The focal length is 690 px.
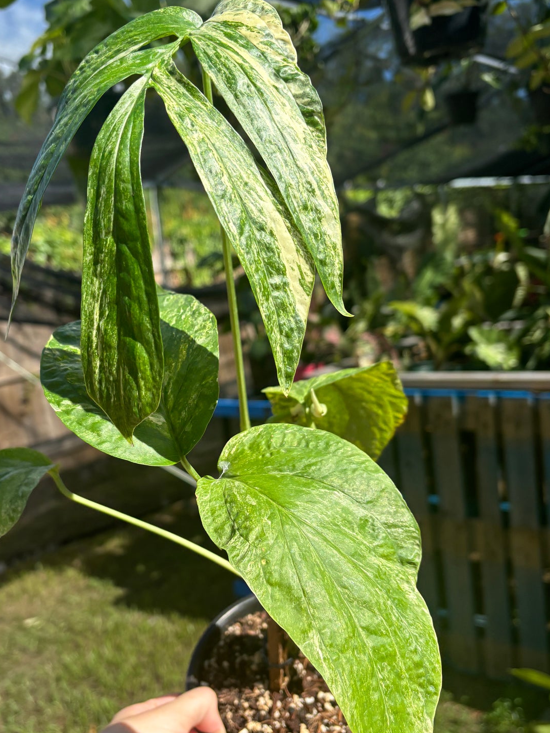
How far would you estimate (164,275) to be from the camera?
3.48m

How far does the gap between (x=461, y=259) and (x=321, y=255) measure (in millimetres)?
3486

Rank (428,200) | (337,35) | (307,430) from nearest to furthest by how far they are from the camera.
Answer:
1. (307,430)
2. (337,35)
3. (428,200)

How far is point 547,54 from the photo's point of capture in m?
1.97

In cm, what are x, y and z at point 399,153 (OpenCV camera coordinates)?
(58, -100, 326)

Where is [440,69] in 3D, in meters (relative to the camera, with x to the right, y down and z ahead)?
(0.69, -1.24, 2.89)

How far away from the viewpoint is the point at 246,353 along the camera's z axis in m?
3.00

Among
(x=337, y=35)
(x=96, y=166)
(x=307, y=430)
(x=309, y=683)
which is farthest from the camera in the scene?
(x=337, y=35)

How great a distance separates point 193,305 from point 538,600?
1.74 metres

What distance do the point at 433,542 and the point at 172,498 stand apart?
1.54 meters

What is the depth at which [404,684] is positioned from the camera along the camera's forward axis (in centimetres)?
46

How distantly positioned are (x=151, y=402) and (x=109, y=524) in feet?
8.82

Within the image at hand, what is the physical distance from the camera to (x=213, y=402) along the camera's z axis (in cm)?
66

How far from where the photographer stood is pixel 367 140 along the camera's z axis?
3030 millimetres

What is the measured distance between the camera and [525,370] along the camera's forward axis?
7.50 feet

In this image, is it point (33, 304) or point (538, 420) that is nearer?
point (538, 420)

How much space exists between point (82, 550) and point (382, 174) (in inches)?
90.9

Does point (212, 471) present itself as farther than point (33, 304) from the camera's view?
Yes

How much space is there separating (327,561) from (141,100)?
0.34 metres

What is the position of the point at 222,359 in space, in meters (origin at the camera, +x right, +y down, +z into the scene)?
(-0.28, -0.04, 3.67)

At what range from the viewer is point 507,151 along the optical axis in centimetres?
357

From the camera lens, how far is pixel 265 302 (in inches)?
16.1

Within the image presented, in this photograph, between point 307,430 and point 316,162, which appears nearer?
point 316,162
